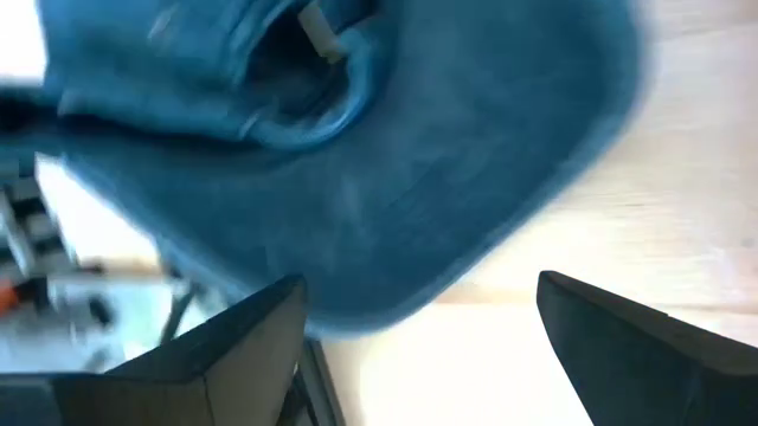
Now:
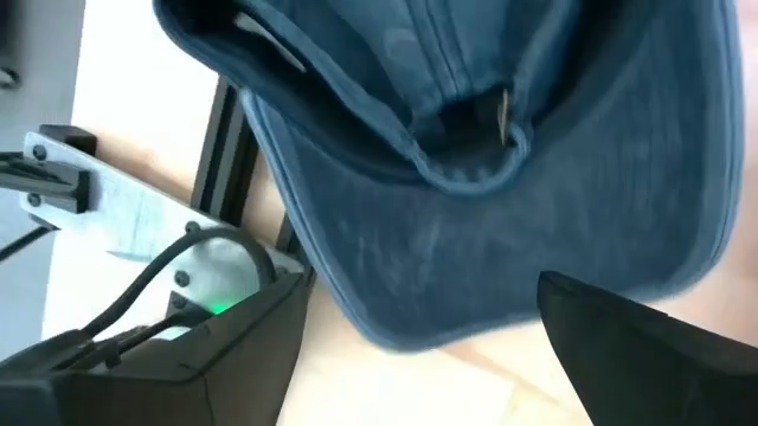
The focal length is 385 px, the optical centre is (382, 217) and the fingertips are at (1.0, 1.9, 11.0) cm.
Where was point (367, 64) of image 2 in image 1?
[157, 67]
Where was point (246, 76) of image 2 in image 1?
[54, 147]
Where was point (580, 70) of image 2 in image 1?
out of view
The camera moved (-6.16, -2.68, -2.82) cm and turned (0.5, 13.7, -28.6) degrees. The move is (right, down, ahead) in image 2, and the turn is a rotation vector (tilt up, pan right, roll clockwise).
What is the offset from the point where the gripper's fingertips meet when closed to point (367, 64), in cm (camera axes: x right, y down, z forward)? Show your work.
In image 1: (157, 67)
Lens distortion: small
Corrected for the turn = (157, 67) rotated by (-0.5, -13.7, 28.6) degrees = (141, -81)
Parallax in x = 141 - 367 = -226 px
Pixels from centre = 141 - 382 = -241 px
Depth = (focal length · move right - pixels from centre · move ahead) / parallax = (385 · (-6.16) - (-241) · (-2.82)) / (-226) = (-2371.6 - 679.62) / (-226) = -3051.22 / (-226) = 13.5 cm
Right of the camera = (x - centre x) · depth / focal length = (367 - 382) · 13.5 / 385 = -0.5 cm
Down from the camera = (y - centre y) · depth / focal length = (64 - 217) · 13.5 / 385 = -5.4 cm
Offset = (right, down, depth) - fingertips = (-0.5, -5.4, 13.5) - (1.0, 1.9, 11.0) = (-1.5, -7.3, 2.5) cm
Would the fingertips close on that exact spot? no
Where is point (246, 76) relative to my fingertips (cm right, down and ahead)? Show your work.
In image 1: (54, 147)
Lens distortion: small
Corrected for the turn = (54, 147) rotated by (-0.5, -13.7, 28.6) degrees = (-40, -81)
Parallax in x = -40 - 246 = -286 px
Pixels from centre = -40 - 382 = -422 px
Depth = (focal length · move right - pixels from centre · move ahead) / parallax = (385 · (-6.16) - (-422) · (-2.82)) / (-286) = (-2371.6 - 1190.04) / (-286) = -3561.64 / (-286) = 12.5 cm
Right of the camera = (x - centre x) · depth / focal length = (246 - 382) · 12.5 / 385 = -4.4 cm
Down from the camera = (y - centre y) · depth / focal length = (76 - 217) · 12.5 / 385 = -4.6 cm
Offset = (right, down, depth) - fingertips = (-4.4, -4.6, 12.5) - (1.0, 1.9, 11.0) = (-5.4, -6.5, 1.5) cm
Would the fingertips close on that exact spot? no
